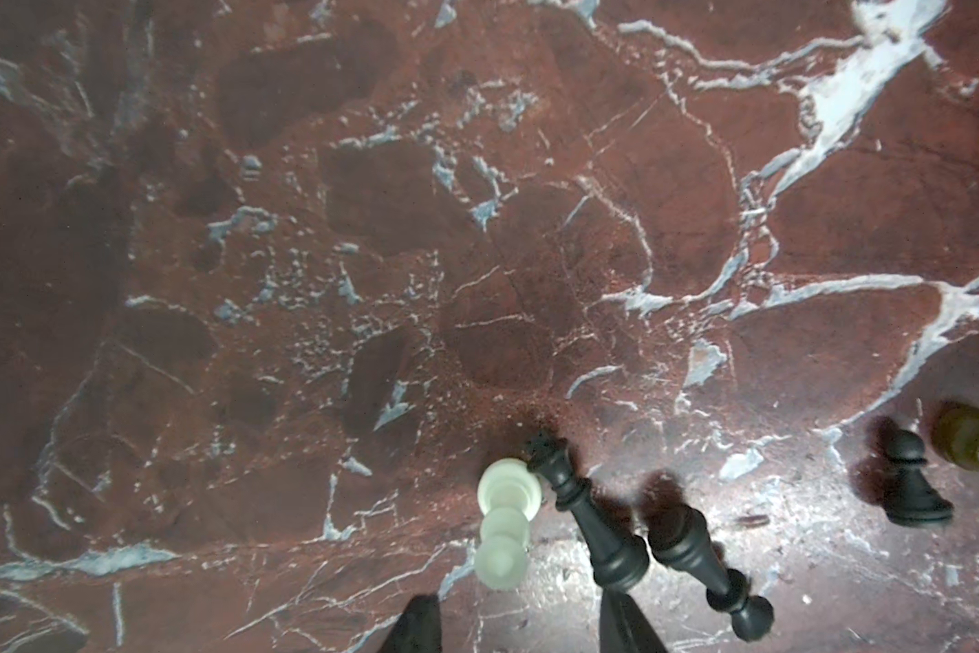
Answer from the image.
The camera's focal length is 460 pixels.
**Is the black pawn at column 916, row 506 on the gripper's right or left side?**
Right

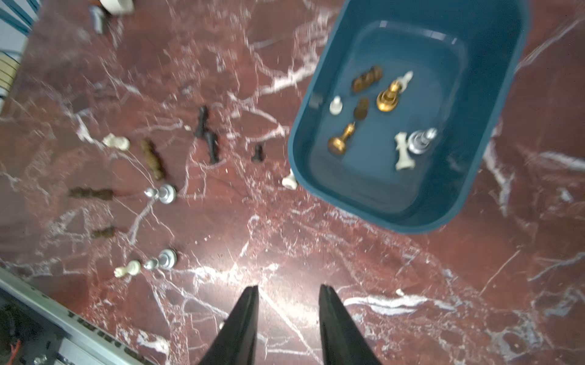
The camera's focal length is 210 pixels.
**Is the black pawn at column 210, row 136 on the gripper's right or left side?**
Left

